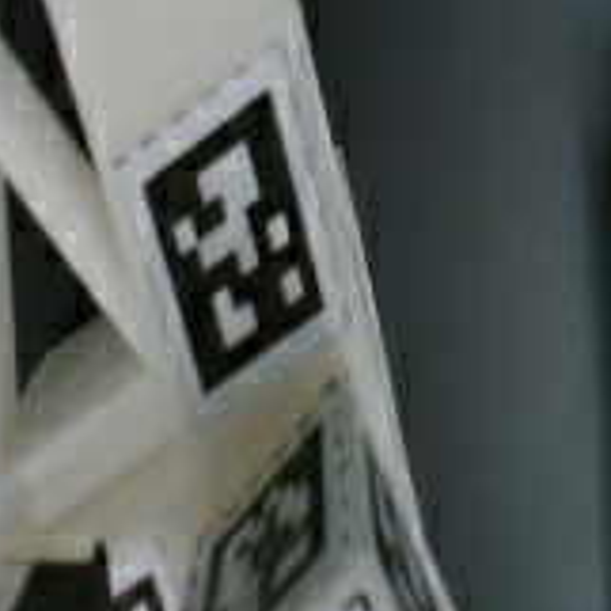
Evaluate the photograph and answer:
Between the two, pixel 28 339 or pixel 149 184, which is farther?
pixel 28 339

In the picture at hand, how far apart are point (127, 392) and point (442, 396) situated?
12.7cm

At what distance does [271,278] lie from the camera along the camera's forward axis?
0.283 ft

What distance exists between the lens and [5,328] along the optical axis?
0.101 m

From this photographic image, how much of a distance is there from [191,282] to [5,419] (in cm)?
3.9

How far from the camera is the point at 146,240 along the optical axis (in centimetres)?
8.6

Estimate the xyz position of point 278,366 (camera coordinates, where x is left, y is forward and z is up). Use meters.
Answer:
(0.004, 0.089, -0.005)

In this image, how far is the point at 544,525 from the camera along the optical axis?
209 millimetres

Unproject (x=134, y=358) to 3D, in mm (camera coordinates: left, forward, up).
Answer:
(28, 98, -5)

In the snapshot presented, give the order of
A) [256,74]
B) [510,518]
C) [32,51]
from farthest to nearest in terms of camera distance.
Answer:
[510,518], [32,51], [256,74]

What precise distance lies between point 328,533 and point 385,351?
13.2 cm

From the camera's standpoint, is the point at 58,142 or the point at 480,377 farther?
the point at 480,377

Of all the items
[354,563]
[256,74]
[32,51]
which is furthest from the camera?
[32,51]

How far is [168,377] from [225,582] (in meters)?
0.021

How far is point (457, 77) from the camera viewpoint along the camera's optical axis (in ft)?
0.594

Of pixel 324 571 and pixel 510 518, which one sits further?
pixel 510 518

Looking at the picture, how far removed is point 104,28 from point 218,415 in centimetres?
3.5

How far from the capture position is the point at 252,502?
87 mm

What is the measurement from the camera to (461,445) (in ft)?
0.667

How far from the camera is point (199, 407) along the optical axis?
0.297ft

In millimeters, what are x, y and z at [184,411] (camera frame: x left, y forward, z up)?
(18, 91, -9)

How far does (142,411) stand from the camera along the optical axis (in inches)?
3.83

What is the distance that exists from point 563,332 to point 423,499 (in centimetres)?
5.6
